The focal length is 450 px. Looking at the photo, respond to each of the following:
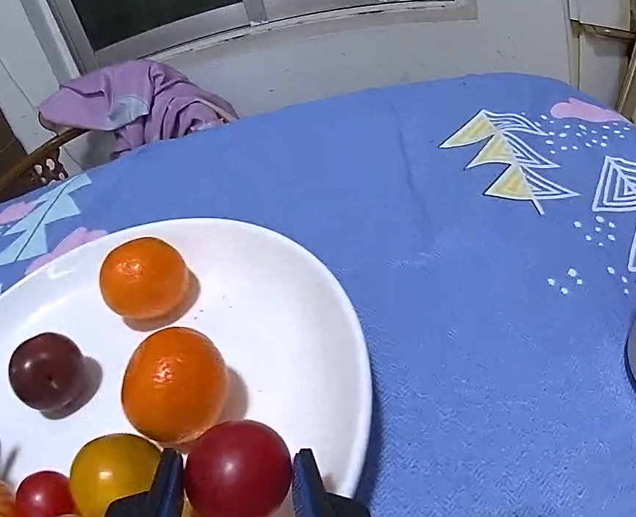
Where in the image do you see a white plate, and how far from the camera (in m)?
[294, 303], 0.201 m

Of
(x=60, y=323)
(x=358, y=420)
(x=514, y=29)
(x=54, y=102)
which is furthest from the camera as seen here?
(x=514, y=29)

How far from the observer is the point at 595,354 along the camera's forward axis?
180 mm

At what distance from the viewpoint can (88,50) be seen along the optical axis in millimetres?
1191

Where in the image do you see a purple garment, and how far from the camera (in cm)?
(140, 104), 88.4 cm

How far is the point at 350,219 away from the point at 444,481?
17.4 centimetres

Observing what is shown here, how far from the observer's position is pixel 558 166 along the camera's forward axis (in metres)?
0.295

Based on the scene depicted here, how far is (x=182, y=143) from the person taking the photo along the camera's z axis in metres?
0.424

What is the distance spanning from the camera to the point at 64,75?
3.730 ft

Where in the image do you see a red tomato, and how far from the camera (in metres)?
(239, 476), 0.106 metres

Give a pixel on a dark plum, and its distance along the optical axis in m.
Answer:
[46,373], 0.177 m

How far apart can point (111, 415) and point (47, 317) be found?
9.9 cm

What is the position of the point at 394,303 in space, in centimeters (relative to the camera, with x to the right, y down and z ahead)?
(3.8, 2.1, 22.4)

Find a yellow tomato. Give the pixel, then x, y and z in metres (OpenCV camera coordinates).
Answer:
(114,472), at (-0.066, 0.069, 0.125)

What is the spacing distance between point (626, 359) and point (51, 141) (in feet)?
3.785

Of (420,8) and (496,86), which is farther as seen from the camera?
(420,8)

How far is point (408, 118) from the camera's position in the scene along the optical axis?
0.385 meters

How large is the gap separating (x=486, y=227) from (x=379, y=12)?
3.568ft

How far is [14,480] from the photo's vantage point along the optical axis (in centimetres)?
16.2

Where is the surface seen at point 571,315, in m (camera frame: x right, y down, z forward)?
(0.127, 0.021, 0.200)

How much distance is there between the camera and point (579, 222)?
0.250m

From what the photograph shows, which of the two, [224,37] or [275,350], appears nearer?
[275,350]
